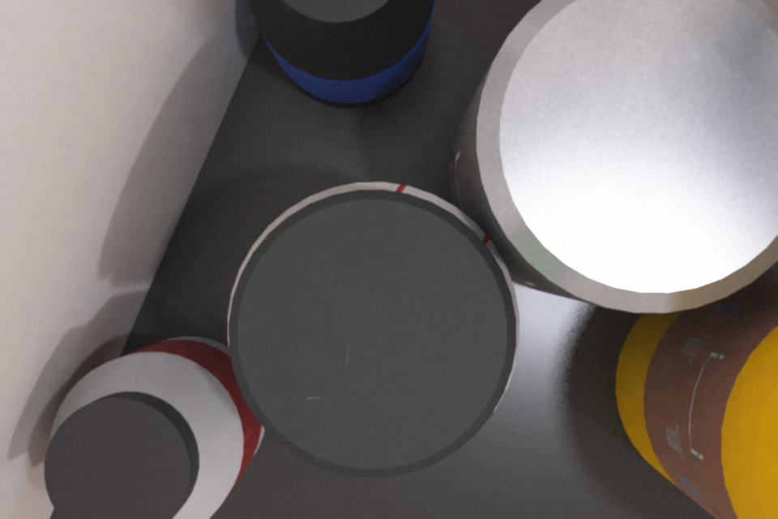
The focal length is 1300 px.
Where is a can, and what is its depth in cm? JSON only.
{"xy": [628, 151], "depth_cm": 23.9}
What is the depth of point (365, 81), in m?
0.308
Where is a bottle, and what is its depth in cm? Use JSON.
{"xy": [151, 435], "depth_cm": 26.6}
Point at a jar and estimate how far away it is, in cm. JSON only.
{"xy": [373, 329], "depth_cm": 25.0}
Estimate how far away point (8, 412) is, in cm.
26.1
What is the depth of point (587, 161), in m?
0.239
